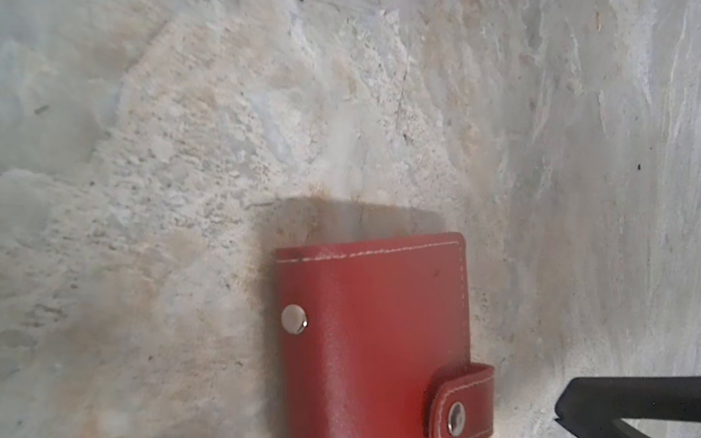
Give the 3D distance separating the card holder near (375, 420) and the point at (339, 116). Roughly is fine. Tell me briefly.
Roughly 8 centimetres.
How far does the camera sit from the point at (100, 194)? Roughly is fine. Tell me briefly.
Roughly 9 centimetres.
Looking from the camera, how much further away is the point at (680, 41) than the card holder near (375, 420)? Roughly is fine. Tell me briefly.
About 27 centimetres.
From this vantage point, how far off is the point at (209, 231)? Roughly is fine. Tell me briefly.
It's 11 centimetres away.
